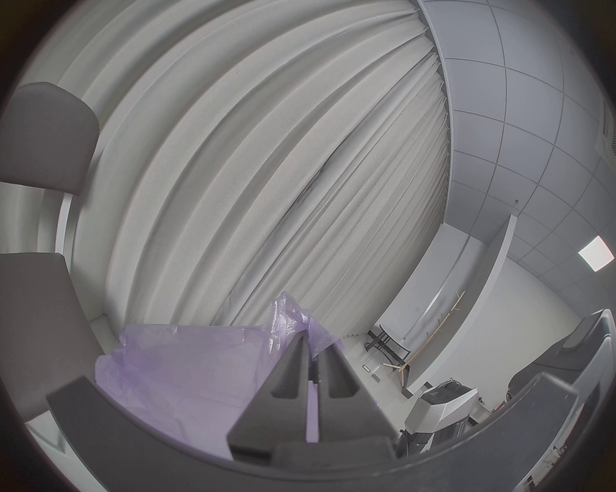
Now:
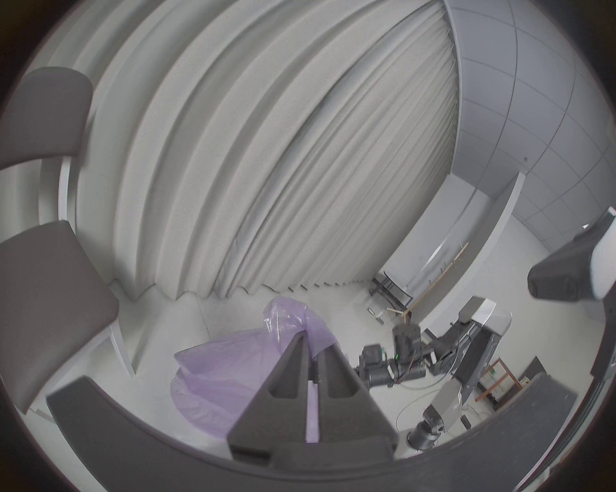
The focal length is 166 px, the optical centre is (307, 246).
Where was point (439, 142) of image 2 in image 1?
[432, 196]
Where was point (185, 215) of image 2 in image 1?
[180, 269]
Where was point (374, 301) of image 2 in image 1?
[370, 355]
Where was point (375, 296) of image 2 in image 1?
[371, 350]
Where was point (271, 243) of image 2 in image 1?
[265, 300]
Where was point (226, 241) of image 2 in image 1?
[219, 298]
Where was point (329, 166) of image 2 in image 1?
[327, 228]
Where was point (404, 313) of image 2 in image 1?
[402, 368]
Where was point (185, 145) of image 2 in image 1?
[187, 201]
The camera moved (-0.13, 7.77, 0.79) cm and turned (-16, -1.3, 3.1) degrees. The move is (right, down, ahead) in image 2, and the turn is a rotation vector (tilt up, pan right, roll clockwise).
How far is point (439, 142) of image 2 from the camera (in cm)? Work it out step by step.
Match in image 1: (432, 196)
Lens distortion: too large to triangulate
Depth ≈ 148.3 cm
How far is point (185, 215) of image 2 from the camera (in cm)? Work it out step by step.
Match in image 1: (180, 269)
Lens distortion: too large to triangulate
Depth ≈ 54.2 cm
